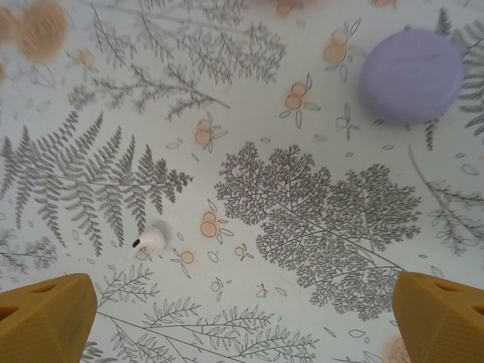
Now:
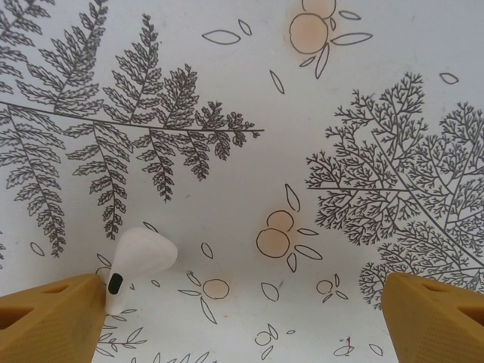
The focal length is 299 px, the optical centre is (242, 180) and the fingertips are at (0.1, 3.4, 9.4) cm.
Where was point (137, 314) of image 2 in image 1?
[154, 275]
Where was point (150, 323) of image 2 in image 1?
[160, 280]
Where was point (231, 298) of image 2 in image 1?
[195, 262]
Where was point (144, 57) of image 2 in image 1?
[147, 159]
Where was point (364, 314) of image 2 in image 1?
[266, 267]
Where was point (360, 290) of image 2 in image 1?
[259, 252]
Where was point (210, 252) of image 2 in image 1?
[181, 237]
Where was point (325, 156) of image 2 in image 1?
[221, 184]
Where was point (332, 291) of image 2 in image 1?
[244, 253]
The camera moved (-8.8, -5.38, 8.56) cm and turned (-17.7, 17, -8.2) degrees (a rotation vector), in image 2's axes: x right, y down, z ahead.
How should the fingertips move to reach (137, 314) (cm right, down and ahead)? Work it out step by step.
Match in image 1: (154, 275)
Lens distortion: small
Without the rotation = (154, 275) rotated by (17.7, -17, 8.2) degrees = (44, 164)
Parallax in y = 164 - 314 = -150 px
Pixels from centre = 164 - 180 = -16 px
Depth = (focal length * move down - pixels from centre * move ahead) / parallax = (299 * (-5.38) - (-16) * 8.56) / (-150) = (-1608.62 - (-136.96)) / (-150) = -1471.66 / (-150) = 9.8 cm
Right of the camera = (x - centre x) * depth / focal length = (137 - 242) * 9.8 / 299 = -3.4 cm
Down from the camera = (y - centre y) * depth / focal length = (314 - 180) * 9.8 / 299 = 4.4 cm
From the fingertips = (right, down, depth) - fingertips = (-3.4, 4.4, 9.8) - (0.1, 3.4, 9.4) = (-3.5, 1.0, 0.4) cm
Between the fingers? maybe
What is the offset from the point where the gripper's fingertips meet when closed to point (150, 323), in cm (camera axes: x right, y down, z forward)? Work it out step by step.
Match in image 1: (160, 280)
Lens distortion: small
Without the rotation = (160, 280) rotated by (17.7, -17, 8.2) degrees = (51, 170)
Parallax in y = 170 - 323 = -153 px
Pixels from centre = 170 - 180 = -10 px
Depth = (focal length * move down - pixels from centre * move ahead) / parallax = (299 * (-5.38) - (-10) * 8.56) / (-153) = (-1608.62 - (-85.6)) / (-153) = -1523.02 / (-153) = 10.0 cm
Right of the camera = (x - centre x) * depth / focal length = (150 - 242) * 10.0 / 299 = -3.1 cm
Down from the camera = (y - centre y) * depth / focal length = (323 - 180) * 10.0 / 299 = 4.8 cm
From the fingertips = (right, down, depth) - fingertips = (-3.1, 4.8, 10.0) - (0.1, 3.4, 9.4) = (-3.2, 1.4, 0.6) cm
Between the fingers? maybe
